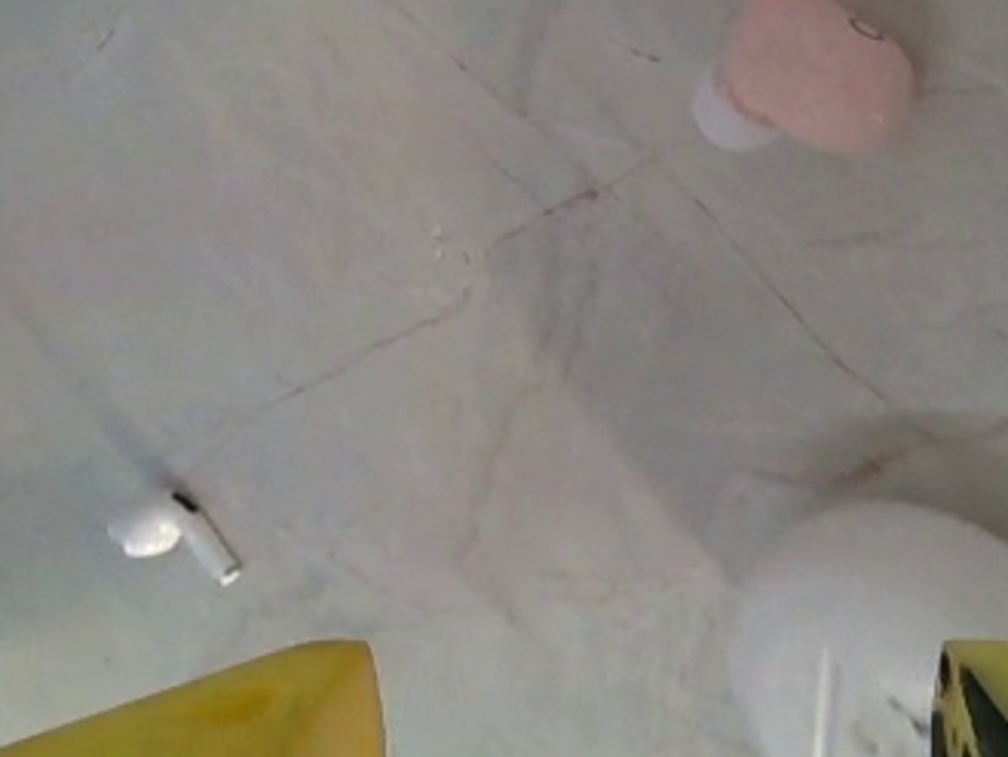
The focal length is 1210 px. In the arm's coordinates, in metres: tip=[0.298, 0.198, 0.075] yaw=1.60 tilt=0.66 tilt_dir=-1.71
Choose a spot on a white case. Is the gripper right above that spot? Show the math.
White case: at (880, 669)
Spot straight below the gripper: (994, 388)
Offset right in the image ≈ -0.005 m
Offset up in the image ≈ -0.033 m
Image right, in the arm's axes = (cos(yaw), sin(yaw)) = (cos(1.60), sin(1.60)) = (-0.029, 1.000)
Image up, in the arm's axes = (-sin(yaw), cos(yaw)) = (-1.000, -0.029)
Move = offset right × image right + offset up × image up = -0.005 × (-0.029, 1.000) + (-0.033) × (-1.000, -0.029) = (0.033, -0.004) m
New position = tip + move = (0.298, 0.198) + (0.033, -0.004) = (0.331, 0.194) m
Length of the move = √(0.033² + (-0.004)²) = 0.033 m
Lined up (within 0.02 m)? 0.033 ≥ 0.02, so no
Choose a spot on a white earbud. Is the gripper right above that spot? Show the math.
White earbud: at (170, 531)
Spot straight below the gripper: (994, 388)
Offset right in the image ≈ -0.190 m
Offset up in the image ≈ -0.092 m
Image right, in the arm's axes = (cos(yaw), sin(yaw)) = (cos(1.60), sin(1.60)) = (-0.029, 1.000)
Image up, in the arm's axes = (-sin(yaw), cos(yaw)) = (-1.000, -0.029)
Move = offset right × image right + offset up × image up = -0.190 × (-0.029, 1.000) + (-0.092) × (-1.000, -0.029) = (0.098, -0.187) m
New position = tip + move = (0.298, 0.198) + (0.098, -0.187) = (0.396, 0.011) m
Length of the move = √(0.098² + (-0.187)²) = 0.211 m
Lined up (within 0.02 m)? 0.211 ≥ 0.02, so no
